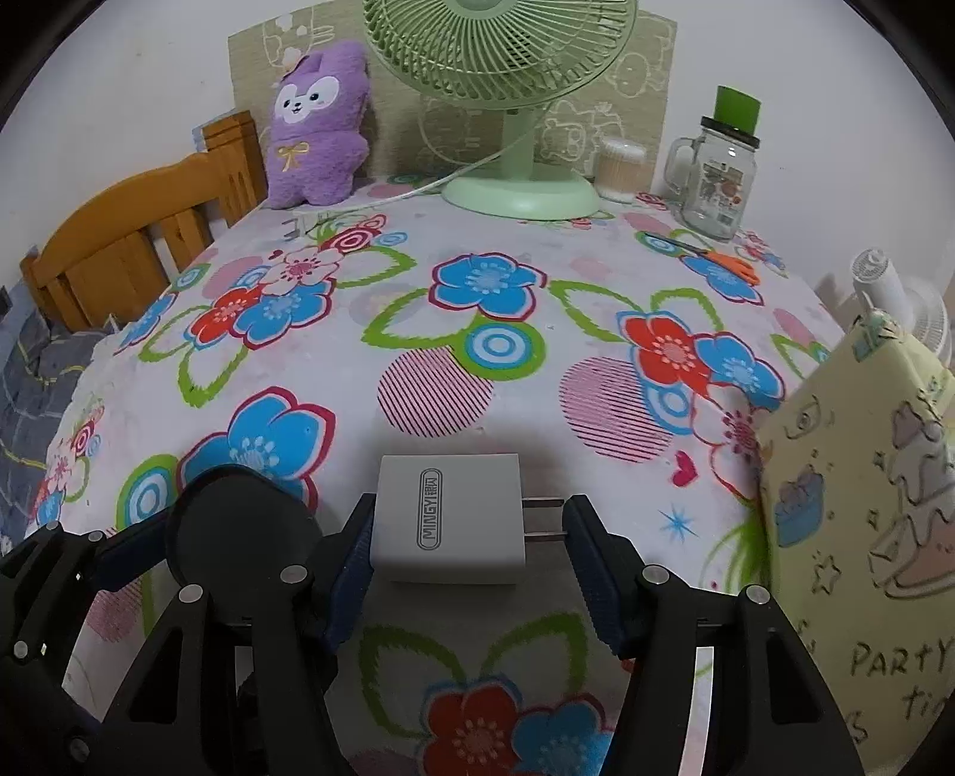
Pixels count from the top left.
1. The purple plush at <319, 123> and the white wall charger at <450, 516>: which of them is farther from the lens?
The purple plush is the more distant one.
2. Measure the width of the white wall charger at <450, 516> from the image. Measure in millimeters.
45 millimeters wide.
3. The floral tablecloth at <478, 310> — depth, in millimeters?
212 millimeters or so.
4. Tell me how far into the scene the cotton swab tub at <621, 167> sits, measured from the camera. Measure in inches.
I'd estimate 13.2 inches.
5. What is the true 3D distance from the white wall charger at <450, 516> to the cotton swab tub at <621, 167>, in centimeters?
It comes to 42.7 centimeters.
